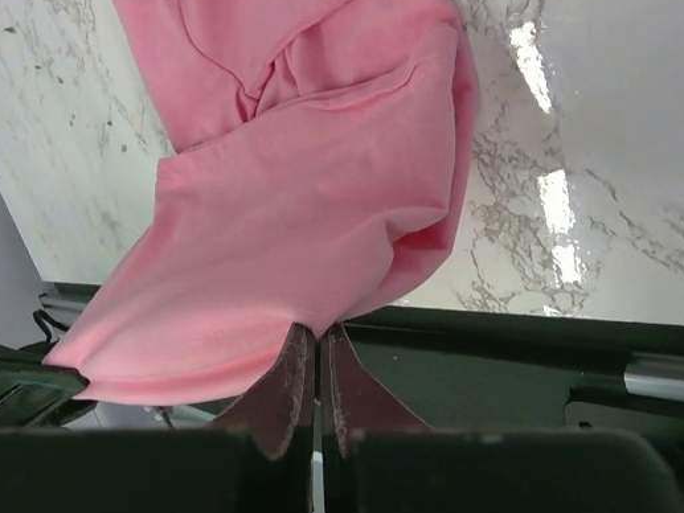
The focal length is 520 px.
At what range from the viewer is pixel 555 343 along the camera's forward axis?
0.26 m

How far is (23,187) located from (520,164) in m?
0.66

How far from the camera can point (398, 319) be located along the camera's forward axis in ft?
1.05

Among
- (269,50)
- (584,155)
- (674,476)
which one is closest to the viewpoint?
(584,155)

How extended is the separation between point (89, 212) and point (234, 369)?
0.45 m

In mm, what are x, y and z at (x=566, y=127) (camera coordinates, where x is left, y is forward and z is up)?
(-90, 210, 52)

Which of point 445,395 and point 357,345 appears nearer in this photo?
point 445,395

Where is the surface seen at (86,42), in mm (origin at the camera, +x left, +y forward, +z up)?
(210, 417, 176)

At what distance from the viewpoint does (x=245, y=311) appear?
0.561 feet

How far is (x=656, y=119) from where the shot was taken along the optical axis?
0.19 meters

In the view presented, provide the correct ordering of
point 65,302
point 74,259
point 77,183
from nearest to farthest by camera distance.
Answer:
point 77,183, point 74,259, point 65,302

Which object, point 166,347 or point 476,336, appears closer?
point 166,347

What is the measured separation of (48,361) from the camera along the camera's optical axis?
12.16 inches

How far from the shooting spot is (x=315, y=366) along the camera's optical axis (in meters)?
0.11

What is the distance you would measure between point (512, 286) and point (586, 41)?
11.4 centimetres

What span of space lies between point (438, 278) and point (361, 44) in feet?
0.42

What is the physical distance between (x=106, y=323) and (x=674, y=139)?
0.892 feet

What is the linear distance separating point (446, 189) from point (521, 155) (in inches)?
1.46

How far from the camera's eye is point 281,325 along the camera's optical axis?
156 millimetres

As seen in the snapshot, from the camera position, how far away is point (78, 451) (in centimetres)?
3.3

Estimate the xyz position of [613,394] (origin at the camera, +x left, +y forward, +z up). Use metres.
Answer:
(-0.127, 0.243, -0.065)

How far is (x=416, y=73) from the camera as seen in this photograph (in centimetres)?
22.3

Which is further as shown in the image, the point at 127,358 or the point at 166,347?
the point at 127,358
